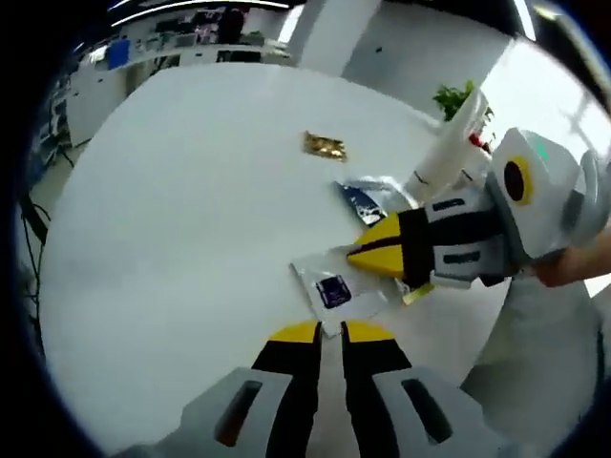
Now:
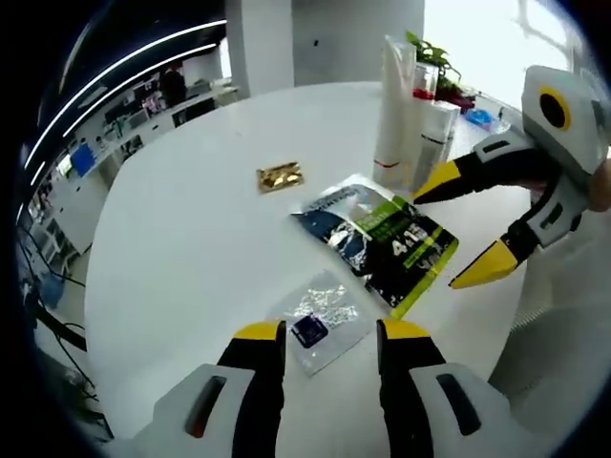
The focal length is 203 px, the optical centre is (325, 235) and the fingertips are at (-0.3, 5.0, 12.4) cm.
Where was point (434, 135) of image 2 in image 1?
[472, 174]
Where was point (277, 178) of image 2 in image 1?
[323, 146]
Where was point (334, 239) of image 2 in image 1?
[367, 218]
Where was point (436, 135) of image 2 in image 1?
[474, 174]
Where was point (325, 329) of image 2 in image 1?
[348, 294]
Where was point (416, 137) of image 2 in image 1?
[456, 170]
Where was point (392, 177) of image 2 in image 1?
[420, 192]
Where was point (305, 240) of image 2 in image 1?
[339, 210]
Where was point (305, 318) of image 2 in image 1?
[332, 278]
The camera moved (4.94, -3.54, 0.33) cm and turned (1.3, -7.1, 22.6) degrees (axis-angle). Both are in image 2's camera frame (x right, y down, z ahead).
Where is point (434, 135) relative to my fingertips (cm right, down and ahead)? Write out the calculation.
In image 1: (472, 174)
Lens distortion: too large to triangulate
Estimated depth ~ 17.1 cm
Right of the camera ~ 11.5 cm
Down from the camera ~ -10.5 cm
From the fingertips = (right, down, depth) - fingertips = (11.5, -10.5, 17.1) - (-0.3, 5.0, 12.4) = (11.8, -15.5, 4.7) cm
Between the fingers? no
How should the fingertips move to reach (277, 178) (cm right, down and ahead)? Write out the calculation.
In image 1: (323, 146)
Lens distortion: small
With the camera's turn undone = (323, 146) rotated by (-1.3, 7.1, -22.6) degrees = (315, 154)
Parallax in x = 315 - 277 = 38 px
Pixels from centre = 315 - 325 = -10 px
Depth = (focal length * move right - pixels from centre * move ahead) / parallax = (203 * 4.94 - (-10) * 0.33) / 38 = (1002.82 - (-3.3)) / 38 = 1006.12 / 38 = 26.5 cm
Right of the camera ~ -6.5 cm
Down from the camera ~ -7.8 cm
From the fingertips = (right, down, depth) - fingertips = (-6.5, -7.8, 26.5) - (-0.3, 5.0, 12.4) = (-6.2, -12.8, 14.1) cm
Between the fingers? no
